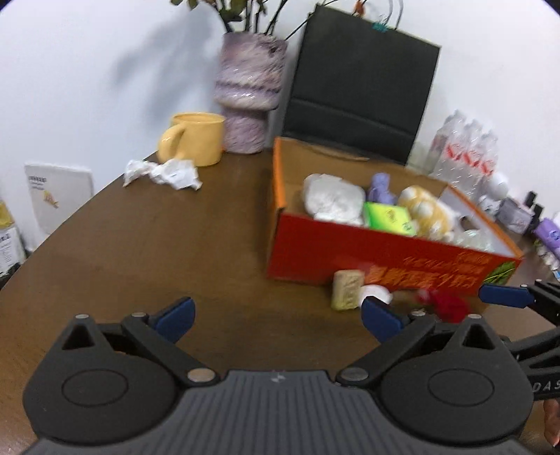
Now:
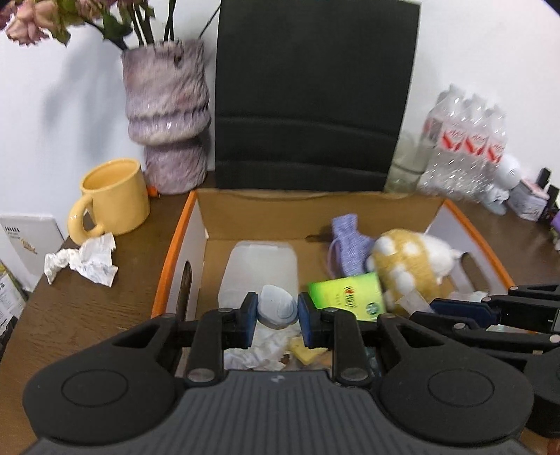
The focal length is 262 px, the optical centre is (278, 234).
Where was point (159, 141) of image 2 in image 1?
[242, 106]
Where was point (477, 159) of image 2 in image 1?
[473, 170]
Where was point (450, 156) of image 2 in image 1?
[452, 164]
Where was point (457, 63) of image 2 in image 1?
[462, 95]
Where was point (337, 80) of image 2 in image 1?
[379, 90]
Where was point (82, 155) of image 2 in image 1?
[144, 115]
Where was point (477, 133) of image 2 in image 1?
[474, 149]
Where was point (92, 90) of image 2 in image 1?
[172, 61]
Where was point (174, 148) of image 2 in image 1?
[250, 116]
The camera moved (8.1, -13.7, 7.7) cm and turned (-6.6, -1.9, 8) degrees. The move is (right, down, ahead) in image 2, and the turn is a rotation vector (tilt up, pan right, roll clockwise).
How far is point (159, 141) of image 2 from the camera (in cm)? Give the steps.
Match in image 1: (242, 106)
Lens distortion: too large to triangulate
Depth ≈ 32.4 cm
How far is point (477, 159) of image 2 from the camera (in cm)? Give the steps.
Match in image 1: (473, 170)
Lens distortion: too large to triangulate
Depth ≈ 39.1 cm
